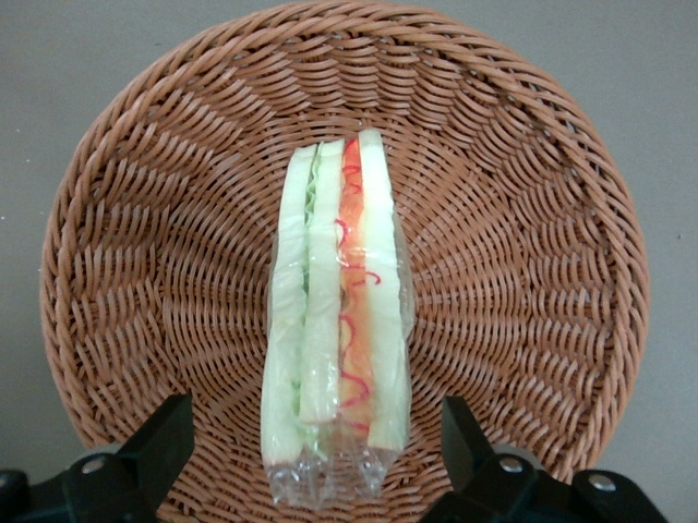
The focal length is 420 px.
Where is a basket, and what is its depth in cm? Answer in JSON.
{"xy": [141, 271], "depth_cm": 24.1}
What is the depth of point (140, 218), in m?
0.229
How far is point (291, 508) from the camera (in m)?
0.247
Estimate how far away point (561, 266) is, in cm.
22.1
